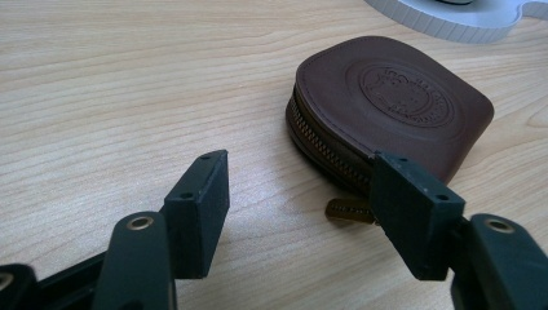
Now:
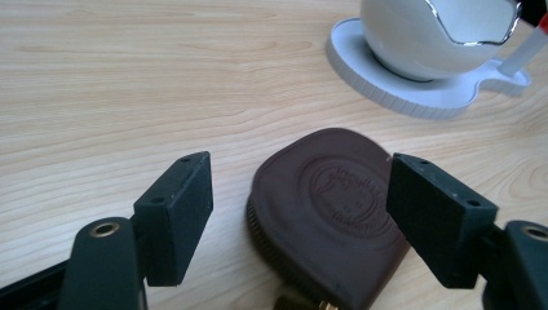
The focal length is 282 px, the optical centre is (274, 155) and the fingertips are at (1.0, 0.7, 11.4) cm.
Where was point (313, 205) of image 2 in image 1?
[365, 98]
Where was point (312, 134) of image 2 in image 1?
[351, 40]
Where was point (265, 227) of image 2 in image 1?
[318, 116]
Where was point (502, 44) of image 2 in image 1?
out of view
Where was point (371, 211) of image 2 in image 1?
[428, 106]
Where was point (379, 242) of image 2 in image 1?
[442, 133]
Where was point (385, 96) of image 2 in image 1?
[421, 16]
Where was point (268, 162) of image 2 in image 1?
[309, 60]
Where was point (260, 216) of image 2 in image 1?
[310, 105]
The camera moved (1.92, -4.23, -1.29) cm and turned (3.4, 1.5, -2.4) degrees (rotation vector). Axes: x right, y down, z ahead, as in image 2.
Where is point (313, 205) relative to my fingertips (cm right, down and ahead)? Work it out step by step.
Match in image 1: (365, 98)
Lens distortion: small
Without the rotation = (365, 98) rotated by (-3.4, -1.5, 2.4) degrees = (358, 119)
Parallax in y = 119 − 205 = -86 px
Pixels from centre = 119 − 155 = -36 px
Depth = (focal length × move down − pixels from centre × move ahead) ÷ parallax = (282 × (-4.23) − (-36) × (-1.29)) ÷ (-86) = (-1192.86 − 46.44) ÷ (-86) = -1239.3 ÷ (-86) = 14.4 cm
Right of the camera = (x − centre x) × depth ÷ focal length = (313 − 274) × 14.4 ÷ 282 = 2.0 cm
Down from the camera = (y − centre y) × depth ÷ focal length = (205 − 155) × 14.4 ÷ 282 = 2.6 cm
From the fingertips = (right, down, depth) − fingertips = (2.0, 2.6, 14.4) − (1.0, 0.7, 11.4) = (1.0, 1.9, 3.0) cm
Would the fingertips close on that exact spot? no
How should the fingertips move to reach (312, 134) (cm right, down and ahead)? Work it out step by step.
Match in image 1: (351, 40)
Lens distortion: small
Without the rotation = (351, 40) rotated by (-3.4, -1.5, 2.4) degrees = (346, 63)
Parallax in y = 63 − 134 = -71 px
Pixels from centre = 63 − 155 = -92 px
Depth = (focal length × move down − pixels from centre × move ahead) ÷ parallax = (282 × (-4.23) − (-92) × (-1.29)) ÷ (-71) = (-1192.86 − 118.68) ÷ (-71) = -1311.54 ÷ (-71) = 18.5 cm
Right of the camera = (x − centre x) × depth ÷ focal length = (312 − 274) × 18.5 ÷ 282 = 2.5 cm
Down from the camera = (y − centre y) × depth ÷ focal length = (134 − 155) × 18.5 ÷ 282 = -1.4 cm
From the fingertips = (right, down, depth) − fingertips = (2.5, -1.4, 18.5) − (1.0, 0.7, 11.4) = (1.5, -2.1, 7.1) cm
Would the fingertips close on that exact spot? no
